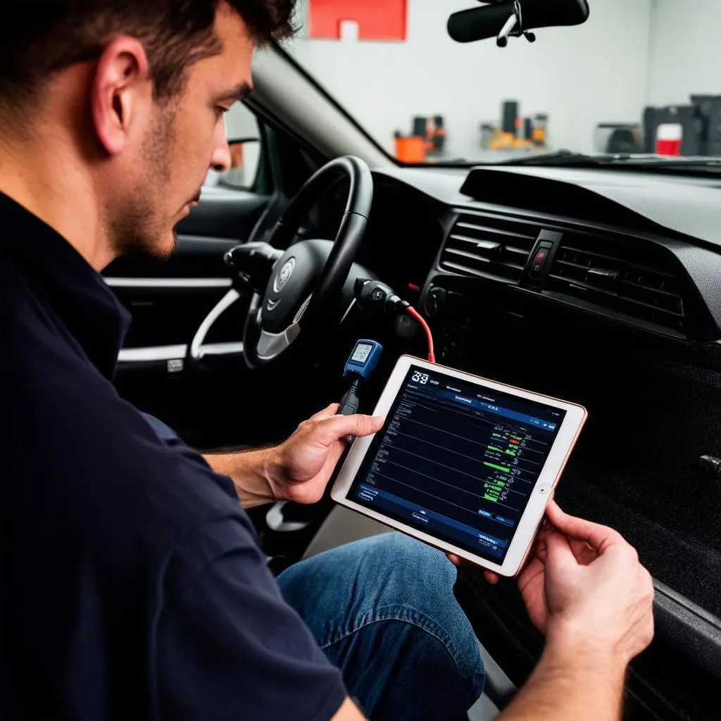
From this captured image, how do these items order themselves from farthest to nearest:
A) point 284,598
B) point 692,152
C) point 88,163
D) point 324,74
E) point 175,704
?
point 324,74
point 692,152
point 284,598
point 88,163
point 175,704

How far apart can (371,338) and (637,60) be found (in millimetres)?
7087

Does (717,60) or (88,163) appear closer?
(88,163)

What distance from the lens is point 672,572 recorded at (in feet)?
3.71

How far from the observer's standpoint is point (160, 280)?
88.1 inches

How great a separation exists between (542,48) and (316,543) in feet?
22.8

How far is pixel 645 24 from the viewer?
288 inches

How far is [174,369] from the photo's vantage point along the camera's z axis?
2115 millimetres

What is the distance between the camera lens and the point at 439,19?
6754 millimetres

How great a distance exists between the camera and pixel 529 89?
7.55 metres

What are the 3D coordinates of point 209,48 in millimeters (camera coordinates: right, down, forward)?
(-133, -274, 695)

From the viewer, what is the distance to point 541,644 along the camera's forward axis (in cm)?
125

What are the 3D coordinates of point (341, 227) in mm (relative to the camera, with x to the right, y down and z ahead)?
(-33, -228, 1350)

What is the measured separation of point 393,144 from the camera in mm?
6320

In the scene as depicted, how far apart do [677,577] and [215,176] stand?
227 cm

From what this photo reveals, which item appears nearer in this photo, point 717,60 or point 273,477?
point 273,477

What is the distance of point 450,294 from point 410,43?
586 cm

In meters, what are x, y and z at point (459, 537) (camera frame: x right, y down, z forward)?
(0.13, 0.22, 1.00)

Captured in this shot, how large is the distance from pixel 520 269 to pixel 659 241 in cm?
32

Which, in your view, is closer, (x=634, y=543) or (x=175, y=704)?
(x=175, y=704)

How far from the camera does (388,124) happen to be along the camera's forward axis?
7133 mm

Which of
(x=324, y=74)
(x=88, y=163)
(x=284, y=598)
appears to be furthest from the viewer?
(x=324, y=74)

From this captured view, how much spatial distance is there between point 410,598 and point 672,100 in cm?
742
